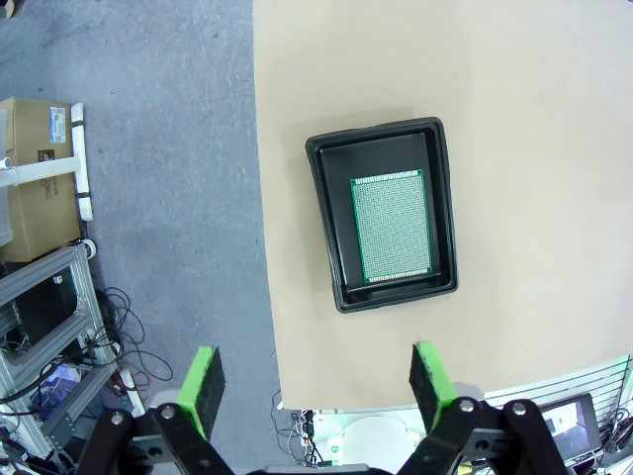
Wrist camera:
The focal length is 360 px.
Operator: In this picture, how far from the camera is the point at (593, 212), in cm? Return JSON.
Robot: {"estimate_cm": 37.6}
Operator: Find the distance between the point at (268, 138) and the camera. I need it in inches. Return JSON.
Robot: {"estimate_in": 14.3}
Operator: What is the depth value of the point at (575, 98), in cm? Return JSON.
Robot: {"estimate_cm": 33.7}
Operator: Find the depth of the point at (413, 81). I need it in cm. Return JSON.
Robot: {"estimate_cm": 34.4}
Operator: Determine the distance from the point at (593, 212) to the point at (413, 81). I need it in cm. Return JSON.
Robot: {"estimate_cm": 30.2}
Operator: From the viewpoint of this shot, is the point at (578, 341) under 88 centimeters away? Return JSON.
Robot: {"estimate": true}
